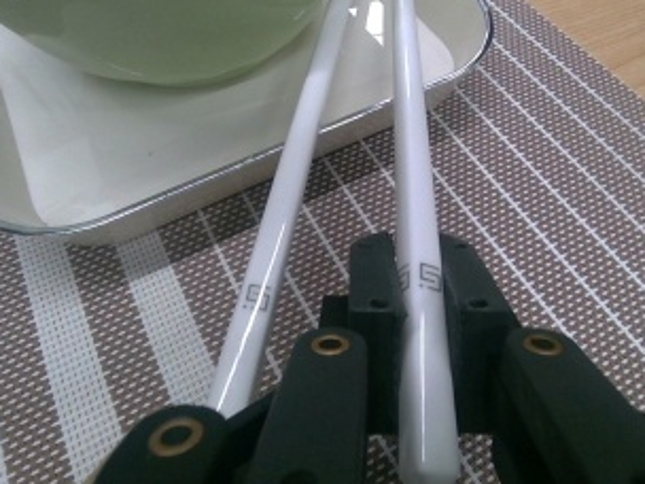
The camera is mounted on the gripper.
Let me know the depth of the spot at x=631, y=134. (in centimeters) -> 13.5 cm.
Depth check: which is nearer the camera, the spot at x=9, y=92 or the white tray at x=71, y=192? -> The white tray at x=71, y=192, I think.
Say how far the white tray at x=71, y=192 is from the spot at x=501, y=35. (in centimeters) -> Close to 14.9 cm.
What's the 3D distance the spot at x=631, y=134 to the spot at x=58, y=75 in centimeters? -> Roughly 18.2 cm.
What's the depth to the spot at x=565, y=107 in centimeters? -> About 14.2 cm from the camera.
